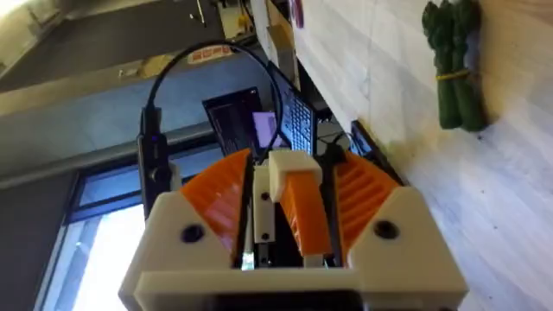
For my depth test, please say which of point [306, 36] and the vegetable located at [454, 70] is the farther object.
That's point [306, 36].

